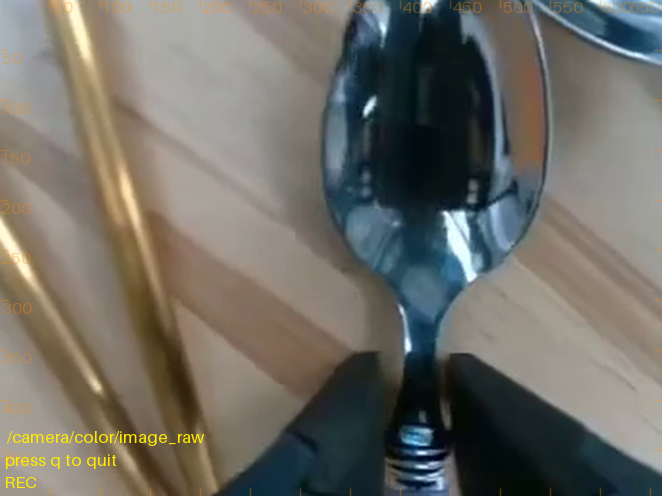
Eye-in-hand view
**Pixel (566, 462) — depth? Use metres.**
~0.065 m

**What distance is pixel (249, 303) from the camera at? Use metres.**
~0.102 m

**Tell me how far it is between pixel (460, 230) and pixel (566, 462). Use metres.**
~0.036 m

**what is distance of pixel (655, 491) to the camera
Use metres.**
~0.059 m

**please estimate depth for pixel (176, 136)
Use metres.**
~0.098 m

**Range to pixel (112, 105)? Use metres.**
~0.098 m

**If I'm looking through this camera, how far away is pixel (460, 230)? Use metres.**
~0.089 m

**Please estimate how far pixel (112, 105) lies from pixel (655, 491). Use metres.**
~0.089 m

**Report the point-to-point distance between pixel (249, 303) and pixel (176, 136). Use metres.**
~0.029 m

